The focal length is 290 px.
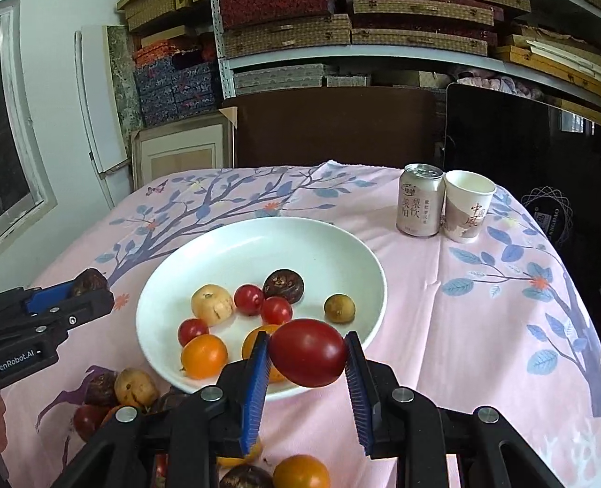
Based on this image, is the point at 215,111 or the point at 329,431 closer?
the point at 329,431

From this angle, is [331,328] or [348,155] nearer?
[331,328]

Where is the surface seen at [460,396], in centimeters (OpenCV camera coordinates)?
(12.8, 11.9, 18.1)

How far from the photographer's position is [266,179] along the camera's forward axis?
0.576 metres

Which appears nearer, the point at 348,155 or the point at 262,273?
the point at 262,273

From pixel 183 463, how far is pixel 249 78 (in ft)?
4.420

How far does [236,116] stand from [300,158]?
34.0 cm

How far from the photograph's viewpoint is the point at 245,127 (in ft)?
3.879

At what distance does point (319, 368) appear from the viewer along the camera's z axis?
0.332 feet

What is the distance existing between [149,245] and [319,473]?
1.391ft

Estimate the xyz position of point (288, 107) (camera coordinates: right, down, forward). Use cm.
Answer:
(-5.0, -56.3, 109.9)

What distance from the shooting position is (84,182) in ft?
3.736

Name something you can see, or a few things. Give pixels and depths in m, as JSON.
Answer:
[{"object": "red tomato", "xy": [308, 352], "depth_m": 0.102}, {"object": "can", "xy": [420, 200], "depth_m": 0.347}, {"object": "paper cup", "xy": [466, 206], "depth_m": 0.320}, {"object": "pink cloth", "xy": [471, 323], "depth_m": 0.239}]

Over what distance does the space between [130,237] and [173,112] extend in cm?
116.4

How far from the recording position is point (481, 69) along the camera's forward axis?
2.722 feet

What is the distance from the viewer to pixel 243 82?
113.5 cm

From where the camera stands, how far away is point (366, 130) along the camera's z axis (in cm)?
105.2

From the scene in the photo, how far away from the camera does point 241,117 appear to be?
3.834 feet
